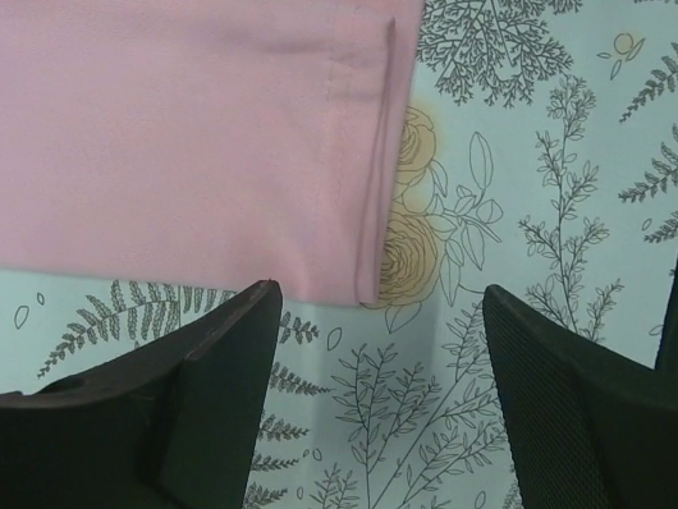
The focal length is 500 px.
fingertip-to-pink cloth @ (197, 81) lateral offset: Left by 6 cm
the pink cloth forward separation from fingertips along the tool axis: 7 cm
